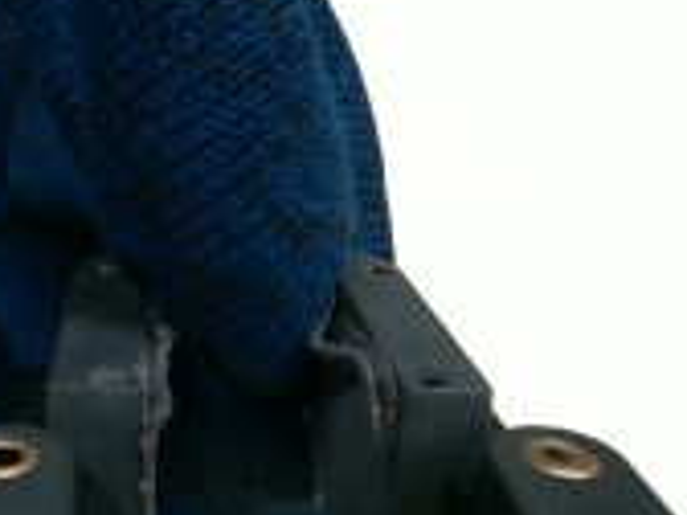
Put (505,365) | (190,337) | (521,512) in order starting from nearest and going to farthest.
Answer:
(521,512), (190,337), (505,365)

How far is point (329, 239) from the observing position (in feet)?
0.298

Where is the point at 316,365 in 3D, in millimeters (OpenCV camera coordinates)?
(-3, 11, 93)

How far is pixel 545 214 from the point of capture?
26.0 centimetres

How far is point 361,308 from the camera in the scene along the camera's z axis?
0.302 feet

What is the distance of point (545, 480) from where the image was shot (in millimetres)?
73

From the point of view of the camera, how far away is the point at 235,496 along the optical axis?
0.108 m

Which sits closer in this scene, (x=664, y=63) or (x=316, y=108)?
(x=316, y=108)

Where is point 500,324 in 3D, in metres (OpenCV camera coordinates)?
(0.038, 0.017, 0.234)

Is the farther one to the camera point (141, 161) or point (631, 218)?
point (631, 218)

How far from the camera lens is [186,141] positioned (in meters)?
0.084

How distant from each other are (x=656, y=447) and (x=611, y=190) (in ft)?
0.252

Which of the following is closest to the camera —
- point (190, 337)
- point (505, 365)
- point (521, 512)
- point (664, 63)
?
point (521, 512)

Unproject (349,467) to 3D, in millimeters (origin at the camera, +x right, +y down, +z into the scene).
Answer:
(0, 20, 87)

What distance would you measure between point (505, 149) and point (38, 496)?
0.220m

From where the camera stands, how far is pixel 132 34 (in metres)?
0.082

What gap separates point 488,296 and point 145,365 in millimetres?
165

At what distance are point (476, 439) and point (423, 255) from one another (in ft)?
0.514

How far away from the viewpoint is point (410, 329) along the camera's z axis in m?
0.089

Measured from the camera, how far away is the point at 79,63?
8.6 centimetres

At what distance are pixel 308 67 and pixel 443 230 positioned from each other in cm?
16.0

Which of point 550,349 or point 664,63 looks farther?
point 664,63

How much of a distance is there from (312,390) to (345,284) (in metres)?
0.012
